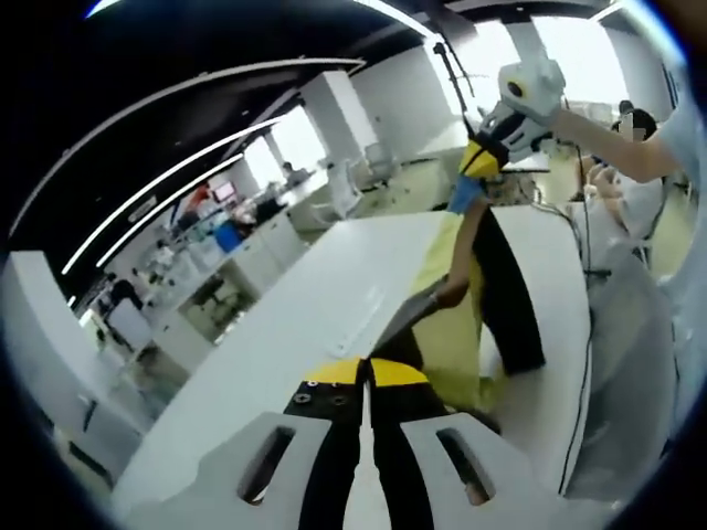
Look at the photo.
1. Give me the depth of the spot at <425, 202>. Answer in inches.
~115.2 inches
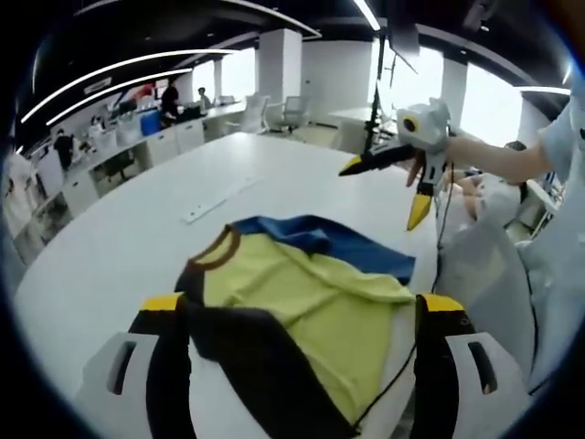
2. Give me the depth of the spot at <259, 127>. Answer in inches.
~91.1 inches
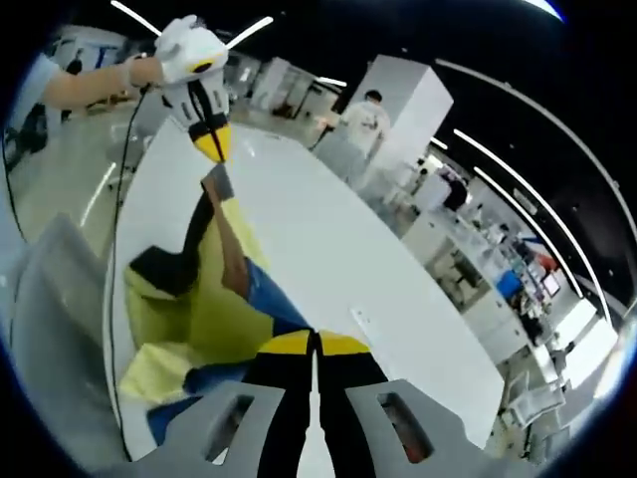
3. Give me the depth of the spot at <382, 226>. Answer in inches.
~43.6 inches
